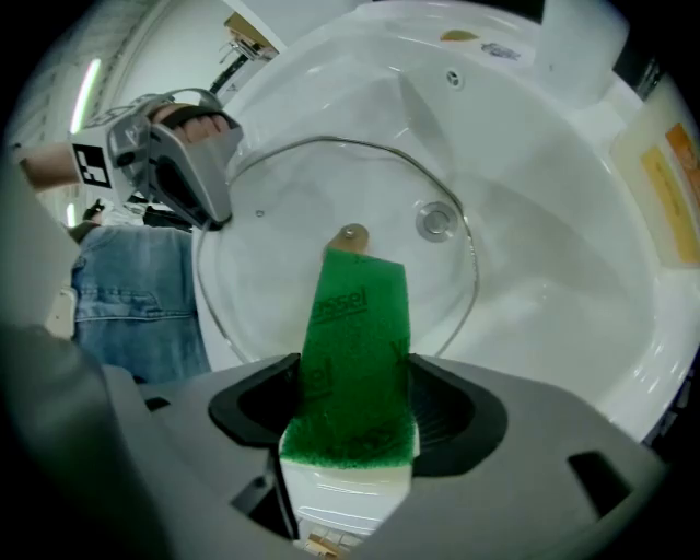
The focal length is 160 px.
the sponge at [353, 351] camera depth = 9 centimetres
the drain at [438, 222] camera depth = 21 centimetres
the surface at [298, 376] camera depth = 8 centimetres
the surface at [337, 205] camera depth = 23 centimetres
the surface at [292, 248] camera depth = 23 centimetres
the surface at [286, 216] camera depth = 24 centimetres
